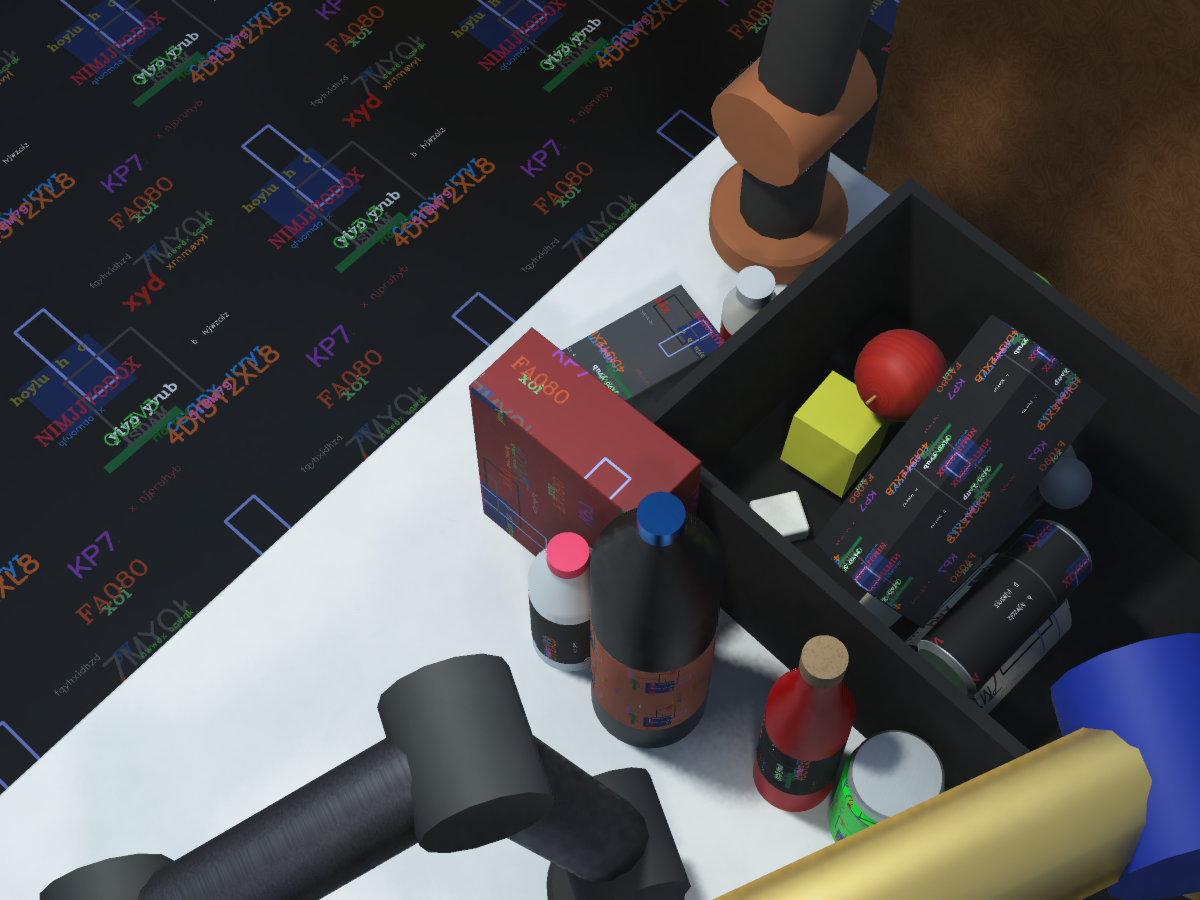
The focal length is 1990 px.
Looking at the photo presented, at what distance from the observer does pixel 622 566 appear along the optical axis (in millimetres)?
1257

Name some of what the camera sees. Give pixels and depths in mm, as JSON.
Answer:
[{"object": "ball", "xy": [1066, 483], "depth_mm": 1486}, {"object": "box", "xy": [566, 448], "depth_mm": 1361}]

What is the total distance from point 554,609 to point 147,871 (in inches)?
16.43

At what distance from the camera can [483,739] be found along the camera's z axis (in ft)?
3.373

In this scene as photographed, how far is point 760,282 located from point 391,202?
1065 millimetres

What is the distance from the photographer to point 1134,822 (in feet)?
2.868

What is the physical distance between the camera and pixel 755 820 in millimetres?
1452

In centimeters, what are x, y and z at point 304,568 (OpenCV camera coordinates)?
(-23.0, 9.2, 154.5)

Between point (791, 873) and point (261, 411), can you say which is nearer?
point (791, 873)

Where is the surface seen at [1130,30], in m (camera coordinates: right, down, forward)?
(0.456, -0.360, 1.708)

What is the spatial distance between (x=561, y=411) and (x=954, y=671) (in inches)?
12.80

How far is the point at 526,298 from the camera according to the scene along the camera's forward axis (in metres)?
2.431

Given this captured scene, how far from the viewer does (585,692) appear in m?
1.498

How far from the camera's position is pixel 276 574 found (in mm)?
1543

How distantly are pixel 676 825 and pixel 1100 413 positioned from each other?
44.6 cm

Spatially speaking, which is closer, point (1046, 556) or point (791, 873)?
point (791, 873)

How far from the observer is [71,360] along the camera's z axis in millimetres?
2390

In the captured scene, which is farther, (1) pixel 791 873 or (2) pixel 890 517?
(2) pixel 890 517
